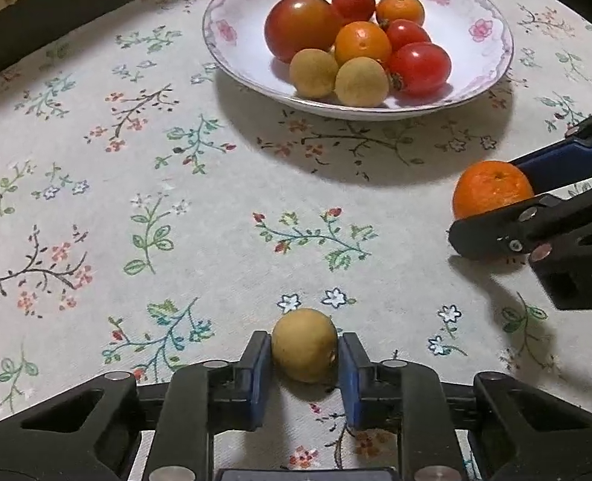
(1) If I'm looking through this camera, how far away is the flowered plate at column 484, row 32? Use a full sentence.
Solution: The photo places the flowered plate at column 484, row 32 at a depth of 23.1 centimeters.
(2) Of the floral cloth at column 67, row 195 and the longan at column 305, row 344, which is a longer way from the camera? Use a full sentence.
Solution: Of the floral cloth at column 67, row 195 and the longan at column 305, row 344, the more remote from the camera is the floral cloth.
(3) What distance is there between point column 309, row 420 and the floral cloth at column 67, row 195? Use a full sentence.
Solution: The distance separating point column 309, row 420 and the floral cloth at column 67, row 195 is roughly 15.6 centimeters.
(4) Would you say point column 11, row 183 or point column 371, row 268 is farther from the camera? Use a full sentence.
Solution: For point column 11, row 183 versus point column 371, row 268, the deeper object is point column 11, row 183.
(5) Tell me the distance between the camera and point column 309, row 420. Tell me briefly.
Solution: The scene depth at point column 309, row 420 is 14.4 centimeters.
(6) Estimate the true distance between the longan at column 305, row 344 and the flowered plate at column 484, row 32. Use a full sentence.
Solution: The 3D distance between the longan at column 305, row 344 and the flowered plate at column 484, row 32 comes to 21.4 centimeters.
